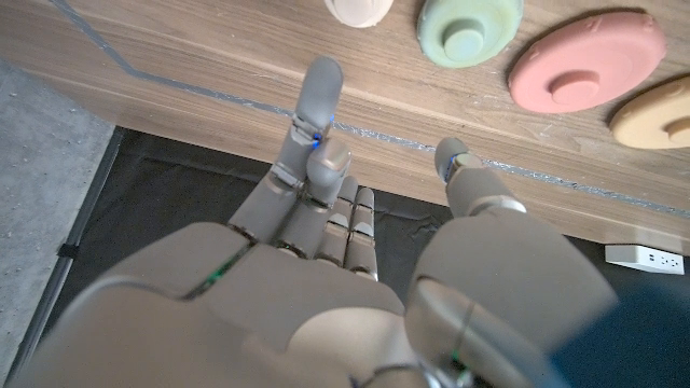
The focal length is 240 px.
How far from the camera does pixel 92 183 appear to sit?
53.6 cm

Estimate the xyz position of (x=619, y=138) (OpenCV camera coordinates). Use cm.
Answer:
(26.0, -5.7, 23.1)

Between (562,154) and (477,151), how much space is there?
0.097 m

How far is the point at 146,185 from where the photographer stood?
546 mm

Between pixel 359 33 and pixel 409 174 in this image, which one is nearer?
pixel 359 33

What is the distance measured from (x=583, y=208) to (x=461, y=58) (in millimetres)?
476

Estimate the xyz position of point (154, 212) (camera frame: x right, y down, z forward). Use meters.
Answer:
(-0.434, 0.022, 0.536)

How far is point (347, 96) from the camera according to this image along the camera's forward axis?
282 mm

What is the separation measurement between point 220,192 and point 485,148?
540mm

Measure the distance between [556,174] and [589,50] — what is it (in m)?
0.253

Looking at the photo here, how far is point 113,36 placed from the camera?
26.4cm

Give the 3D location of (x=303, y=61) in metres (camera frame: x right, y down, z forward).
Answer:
(-0.046, -0.132, 0.244)

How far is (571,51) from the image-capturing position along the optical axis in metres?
0.161

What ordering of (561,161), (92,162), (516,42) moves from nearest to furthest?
(516,42) < (561,161) < (92,162)

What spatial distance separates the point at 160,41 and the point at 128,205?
0.432 meters

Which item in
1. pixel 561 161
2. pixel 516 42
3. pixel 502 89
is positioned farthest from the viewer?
pixel 561 161

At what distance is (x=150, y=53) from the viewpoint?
28.0 cm

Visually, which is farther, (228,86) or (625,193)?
(625,193)

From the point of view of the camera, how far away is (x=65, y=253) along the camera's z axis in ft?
1.641

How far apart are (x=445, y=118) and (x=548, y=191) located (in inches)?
10.84

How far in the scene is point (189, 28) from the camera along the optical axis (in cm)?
23.2

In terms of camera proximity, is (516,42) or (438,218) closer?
(516,42)

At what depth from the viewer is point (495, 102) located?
244 mm
